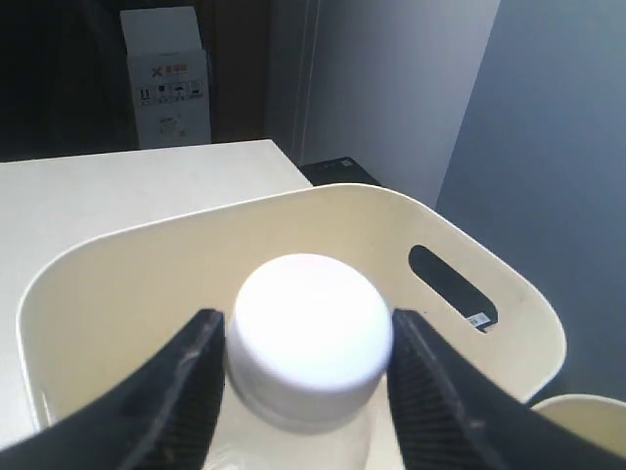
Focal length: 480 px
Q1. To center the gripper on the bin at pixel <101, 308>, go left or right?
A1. left

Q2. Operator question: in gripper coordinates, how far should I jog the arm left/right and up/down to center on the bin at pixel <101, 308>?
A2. left 11.5 cm / down 7.1 cm

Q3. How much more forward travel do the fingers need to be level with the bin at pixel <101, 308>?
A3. roughly 13.4 cm

